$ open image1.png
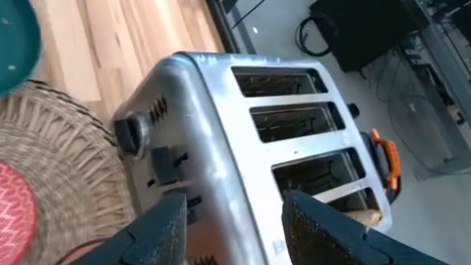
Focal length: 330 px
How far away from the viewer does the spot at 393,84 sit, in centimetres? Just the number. 322.9
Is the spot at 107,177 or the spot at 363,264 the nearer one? spot at 363,264
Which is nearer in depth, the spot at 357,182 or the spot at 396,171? spot at 357,182
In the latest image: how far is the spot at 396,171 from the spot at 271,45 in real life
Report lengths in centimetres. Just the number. 129.1
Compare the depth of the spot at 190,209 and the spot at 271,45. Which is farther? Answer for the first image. spot at 271,45
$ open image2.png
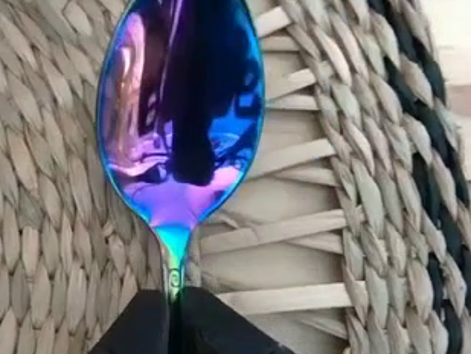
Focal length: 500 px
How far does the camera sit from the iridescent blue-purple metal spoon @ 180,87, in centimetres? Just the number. 10.4
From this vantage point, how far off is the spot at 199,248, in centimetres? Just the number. 11.7
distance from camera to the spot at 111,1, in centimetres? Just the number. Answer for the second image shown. 12.3
